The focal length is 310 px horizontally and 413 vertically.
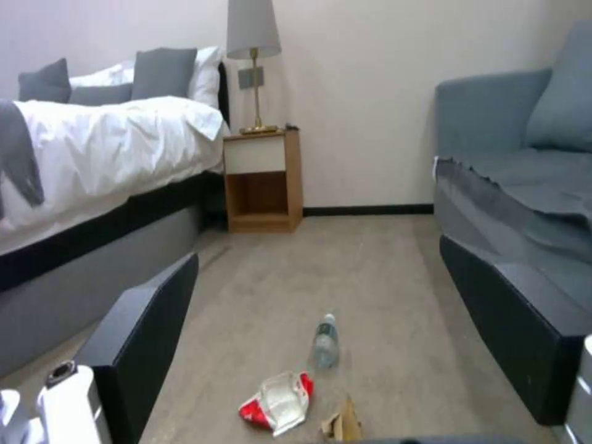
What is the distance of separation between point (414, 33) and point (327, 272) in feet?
3.92

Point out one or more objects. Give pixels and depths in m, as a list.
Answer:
- carton [277, 404]: 0.616 m
- bottle [325, 343]: 0.727 m
- carpet [369, 272]: 1.222 m

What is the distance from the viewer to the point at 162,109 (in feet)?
4.72

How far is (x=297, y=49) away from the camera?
189.9 centimetres

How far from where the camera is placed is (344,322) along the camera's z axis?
919 mm

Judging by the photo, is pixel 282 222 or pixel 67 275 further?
pixel 282 222

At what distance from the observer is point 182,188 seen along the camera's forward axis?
1493mm

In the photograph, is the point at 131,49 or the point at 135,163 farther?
the point at 131,49

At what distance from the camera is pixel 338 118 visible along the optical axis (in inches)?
75.10

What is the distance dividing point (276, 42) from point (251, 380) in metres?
1.42

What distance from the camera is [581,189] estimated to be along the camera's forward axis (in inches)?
22.96

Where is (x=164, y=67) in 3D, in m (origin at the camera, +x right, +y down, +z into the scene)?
(-0.754, -0.653, 1.743)

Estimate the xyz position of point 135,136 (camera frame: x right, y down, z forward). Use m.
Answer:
(-0.607, -0.233, 1.149)

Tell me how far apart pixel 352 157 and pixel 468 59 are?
75.0cm

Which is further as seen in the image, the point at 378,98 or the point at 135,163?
the point at 378,98

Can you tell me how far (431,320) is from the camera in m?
0.89

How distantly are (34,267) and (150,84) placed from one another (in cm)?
112.0

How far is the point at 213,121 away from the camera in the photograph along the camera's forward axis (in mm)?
1517
